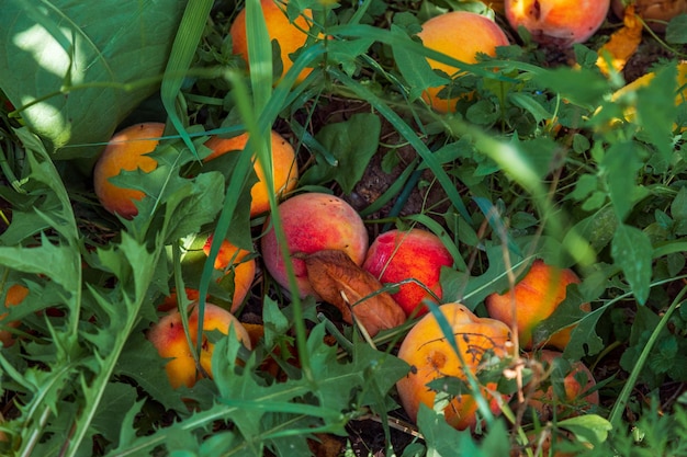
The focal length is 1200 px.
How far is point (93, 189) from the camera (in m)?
0.754
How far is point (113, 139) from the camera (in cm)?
73.1
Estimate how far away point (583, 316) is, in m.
0.707
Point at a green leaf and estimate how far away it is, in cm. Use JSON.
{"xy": [347, 150], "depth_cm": 78.0}
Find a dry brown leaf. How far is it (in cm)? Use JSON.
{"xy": [352, 290], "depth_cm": 71.6}
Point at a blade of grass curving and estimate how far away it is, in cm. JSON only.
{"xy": [408, 137], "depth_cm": 70.1}
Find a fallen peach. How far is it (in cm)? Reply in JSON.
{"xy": [449, 362], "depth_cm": 66.8}
